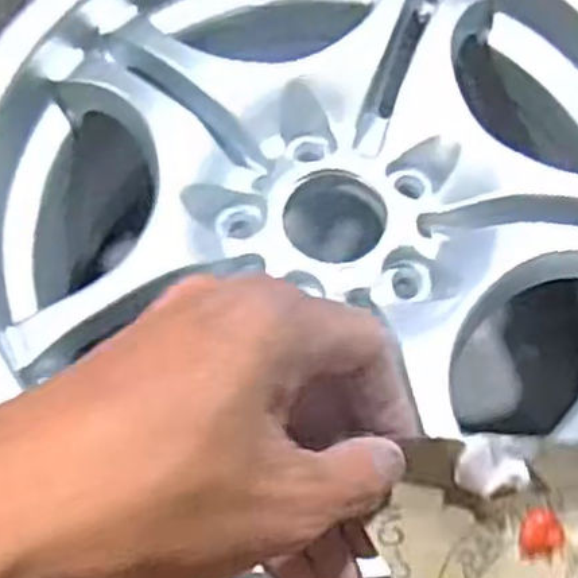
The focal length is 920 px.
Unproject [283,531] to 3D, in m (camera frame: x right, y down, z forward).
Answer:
(-0.001, 0.058, 0.214)

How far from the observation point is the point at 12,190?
600 millimetres

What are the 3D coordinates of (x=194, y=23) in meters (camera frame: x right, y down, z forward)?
(-0.065, -0.182, 0.688)

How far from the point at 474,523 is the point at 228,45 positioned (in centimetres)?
49.7

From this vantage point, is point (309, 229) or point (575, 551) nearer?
point (575, 551)

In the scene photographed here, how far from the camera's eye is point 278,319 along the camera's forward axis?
0.751 feet

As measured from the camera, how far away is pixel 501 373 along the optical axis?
74.6cm

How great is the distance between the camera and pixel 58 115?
643 millimetres

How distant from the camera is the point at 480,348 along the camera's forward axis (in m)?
0.751

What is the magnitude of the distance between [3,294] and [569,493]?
15.06 inches

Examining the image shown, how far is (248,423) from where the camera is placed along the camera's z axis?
0.212m

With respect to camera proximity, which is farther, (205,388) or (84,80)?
(84,80)

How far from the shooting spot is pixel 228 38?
0.704 m

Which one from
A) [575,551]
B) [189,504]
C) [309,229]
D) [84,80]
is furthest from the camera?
[309,229]

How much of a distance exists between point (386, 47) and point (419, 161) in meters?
0.079

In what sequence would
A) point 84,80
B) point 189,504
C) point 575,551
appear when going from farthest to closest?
1. point 84,80
2. point 575,551
3. point 189,504

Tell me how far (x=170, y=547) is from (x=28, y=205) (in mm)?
450

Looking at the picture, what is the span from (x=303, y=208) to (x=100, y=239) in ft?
0.563

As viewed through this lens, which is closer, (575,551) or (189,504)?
(189,504)

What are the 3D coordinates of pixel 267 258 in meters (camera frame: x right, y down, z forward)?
(-0.013, -0.017, 0.580)

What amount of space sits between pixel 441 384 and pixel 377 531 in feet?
0.807

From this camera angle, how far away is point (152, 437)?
19.8 cm

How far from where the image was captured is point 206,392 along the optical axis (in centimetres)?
20.8
